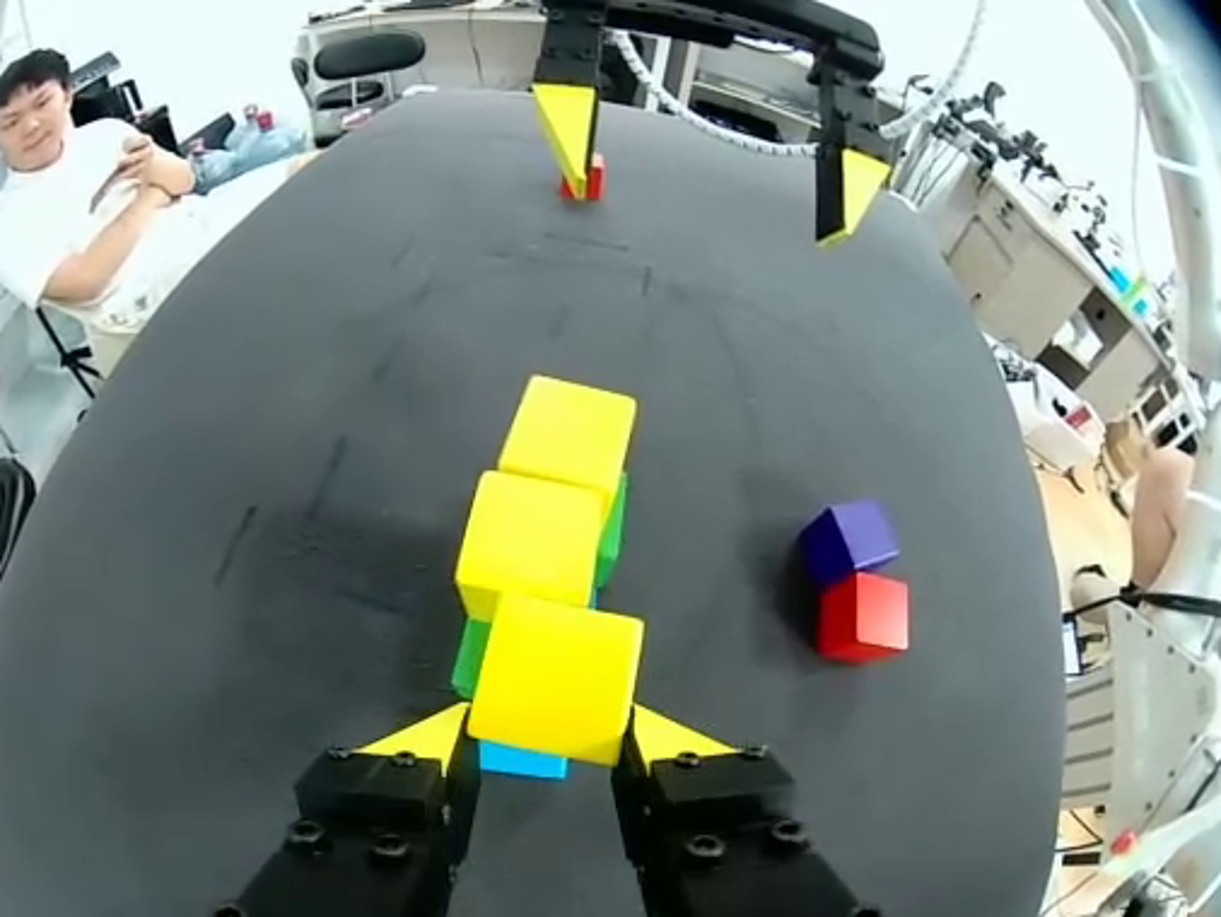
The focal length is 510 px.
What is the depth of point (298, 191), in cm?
35.0
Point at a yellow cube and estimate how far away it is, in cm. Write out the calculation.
Position in the image: (561, 664)
Edge pixels: (485, 664), (631, 694)
Apparent span = √((631 − 485)² + (694 − 664)²) = 149 px
Physical span ≈ 2.9 cm
Distance = focal length × physical span ÷ apparent span = 510 × 2.9 ÷ 149 = 9.9 cm
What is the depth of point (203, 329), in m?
0.266
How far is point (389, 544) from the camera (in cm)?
20.9
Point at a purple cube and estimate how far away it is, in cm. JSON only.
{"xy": [850, 536], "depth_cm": 18.9}
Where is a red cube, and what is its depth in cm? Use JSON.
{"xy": [867, 604], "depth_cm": 17.6}
